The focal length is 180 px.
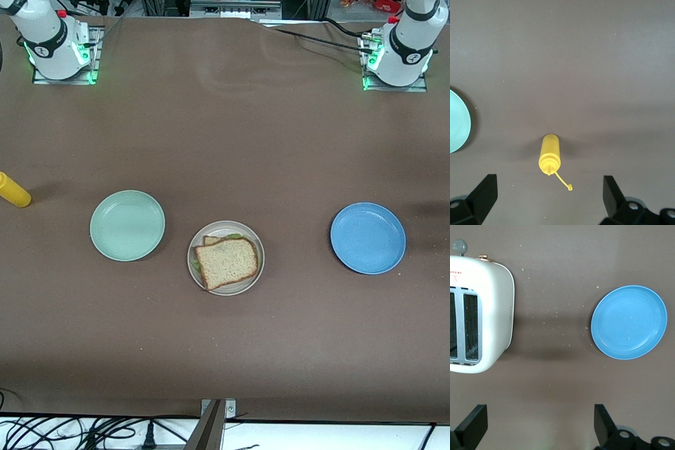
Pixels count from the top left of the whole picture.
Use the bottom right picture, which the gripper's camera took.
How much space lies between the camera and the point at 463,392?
54.9cm

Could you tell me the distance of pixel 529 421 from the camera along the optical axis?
1.939ft

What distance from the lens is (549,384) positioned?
552mm

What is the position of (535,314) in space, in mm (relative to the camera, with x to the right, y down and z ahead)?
(-72, -61, 487)

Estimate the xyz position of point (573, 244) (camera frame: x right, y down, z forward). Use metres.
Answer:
(0.025, -0.225, 0.442)

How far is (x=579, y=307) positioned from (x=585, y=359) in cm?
15.1

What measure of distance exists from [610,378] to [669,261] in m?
0.35

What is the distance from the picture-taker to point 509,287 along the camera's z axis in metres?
0.41

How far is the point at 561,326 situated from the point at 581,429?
0.36 m

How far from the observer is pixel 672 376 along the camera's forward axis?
0.56 metres

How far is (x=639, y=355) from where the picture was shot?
0.51m

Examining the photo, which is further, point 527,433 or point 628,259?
point 527,433

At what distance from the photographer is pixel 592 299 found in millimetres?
483

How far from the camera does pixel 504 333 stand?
412mm

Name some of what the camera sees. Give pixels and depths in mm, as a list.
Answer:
- cream toaster [469, 333]: 347 mm
- blue plate [629, 322]: 500 mm

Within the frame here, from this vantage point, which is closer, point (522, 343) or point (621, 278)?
point (621, 278)

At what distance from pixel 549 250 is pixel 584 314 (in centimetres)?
18.3

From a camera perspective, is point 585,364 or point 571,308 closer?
point 571,308
